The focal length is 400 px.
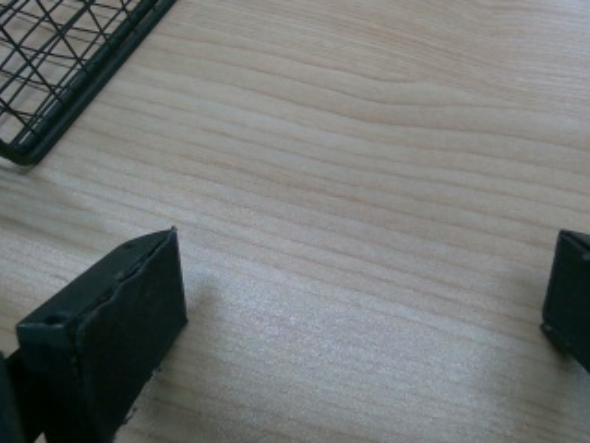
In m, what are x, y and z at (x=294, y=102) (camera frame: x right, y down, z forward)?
(0.000, -0.039, 0.130)

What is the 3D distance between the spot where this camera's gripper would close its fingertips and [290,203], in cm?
2.3

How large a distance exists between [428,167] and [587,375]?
0.213 feet

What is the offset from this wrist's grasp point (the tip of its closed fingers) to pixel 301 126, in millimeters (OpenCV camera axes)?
(-16, -36, 14)

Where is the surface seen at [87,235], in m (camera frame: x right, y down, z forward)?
(-0.056, 0.004, 0.114)

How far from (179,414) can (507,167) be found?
0.11 m

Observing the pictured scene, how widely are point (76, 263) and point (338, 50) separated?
106 mm

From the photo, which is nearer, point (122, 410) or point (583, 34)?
point (122, 410)

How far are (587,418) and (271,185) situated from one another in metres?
0.10

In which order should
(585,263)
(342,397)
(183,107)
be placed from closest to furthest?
(585,263) < (342,397) < (183,107)

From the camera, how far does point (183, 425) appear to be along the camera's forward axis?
0.292ft

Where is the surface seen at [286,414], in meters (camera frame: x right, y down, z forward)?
(-0.002, 0.042, 0.088)

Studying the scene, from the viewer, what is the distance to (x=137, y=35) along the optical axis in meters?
0.15

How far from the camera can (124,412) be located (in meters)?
0.07

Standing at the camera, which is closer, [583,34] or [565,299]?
[565,299]

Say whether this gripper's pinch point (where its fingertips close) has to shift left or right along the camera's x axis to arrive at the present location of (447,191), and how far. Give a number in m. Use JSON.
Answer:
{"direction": "right", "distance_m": 0.025}

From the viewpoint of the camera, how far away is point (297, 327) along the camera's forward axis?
0.318 feet

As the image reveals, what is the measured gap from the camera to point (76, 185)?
122 mm

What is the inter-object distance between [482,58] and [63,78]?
141 mm

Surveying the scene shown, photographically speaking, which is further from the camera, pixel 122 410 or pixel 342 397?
pixel 342 397

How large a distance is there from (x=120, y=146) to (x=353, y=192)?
7.3 cm

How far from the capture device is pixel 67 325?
57 millimetres

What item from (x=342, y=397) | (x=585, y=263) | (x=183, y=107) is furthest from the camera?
(x=183, y=107)

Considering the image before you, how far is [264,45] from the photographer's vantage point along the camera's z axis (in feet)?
0.47

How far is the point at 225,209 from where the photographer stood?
0.374 feet

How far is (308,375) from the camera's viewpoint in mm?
91

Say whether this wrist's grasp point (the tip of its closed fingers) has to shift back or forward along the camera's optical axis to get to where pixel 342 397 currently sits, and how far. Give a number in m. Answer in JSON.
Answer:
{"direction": "back", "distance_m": 0.023}
